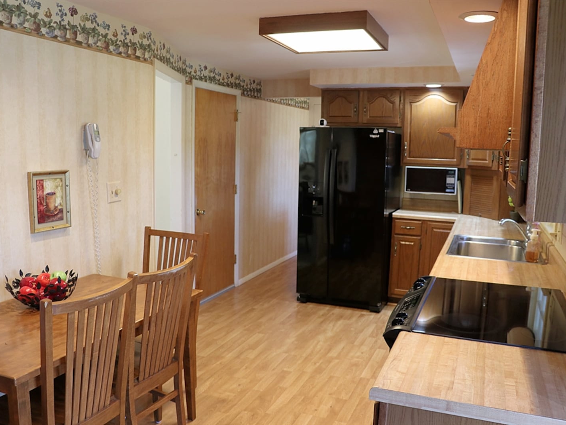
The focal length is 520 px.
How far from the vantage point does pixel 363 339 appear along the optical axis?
4119mm

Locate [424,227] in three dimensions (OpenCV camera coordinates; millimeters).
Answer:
(1321, 135, 4828)

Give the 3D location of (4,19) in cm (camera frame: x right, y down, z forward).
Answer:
(-130, -89, 241)

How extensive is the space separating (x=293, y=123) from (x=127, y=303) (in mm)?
5109

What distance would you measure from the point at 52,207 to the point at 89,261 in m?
0.45

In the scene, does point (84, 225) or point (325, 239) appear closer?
point (84, 225)

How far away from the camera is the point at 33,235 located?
2.66 metres

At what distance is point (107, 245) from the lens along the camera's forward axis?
319 cm

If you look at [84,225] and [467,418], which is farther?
[84,225]

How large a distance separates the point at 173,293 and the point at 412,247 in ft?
9.92

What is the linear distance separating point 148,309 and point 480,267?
1.81 meters

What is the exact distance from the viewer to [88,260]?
3.05 metres

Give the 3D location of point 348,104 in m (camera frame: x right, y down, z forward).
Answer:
(0.65, -1.07, 5.15)

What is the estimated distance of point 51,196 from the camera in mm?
2744

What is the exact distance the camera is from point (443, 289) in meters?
2.38

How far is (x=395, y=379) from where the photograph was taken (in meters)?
1.46

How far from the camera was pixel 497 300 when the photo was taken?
88.3 inches

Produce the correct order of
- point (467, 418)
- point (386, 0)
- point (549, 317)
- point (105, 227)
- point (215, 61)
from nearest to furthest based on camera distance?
1. point (467, 418)
2. point (549, 317)
3. point (386, 0)
4. point (105, 227)
5. point (215, 61)

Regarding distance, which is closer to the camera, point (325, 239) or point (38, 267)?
point (38, 267)

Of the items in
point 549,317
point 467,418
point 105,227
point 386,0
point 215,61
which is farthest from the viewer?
point 215,61

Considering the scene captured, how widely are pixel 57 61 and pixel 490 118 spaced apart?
216 cm

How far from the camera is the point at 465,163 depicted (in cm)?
493

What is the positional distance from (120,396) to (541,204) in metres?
1.80
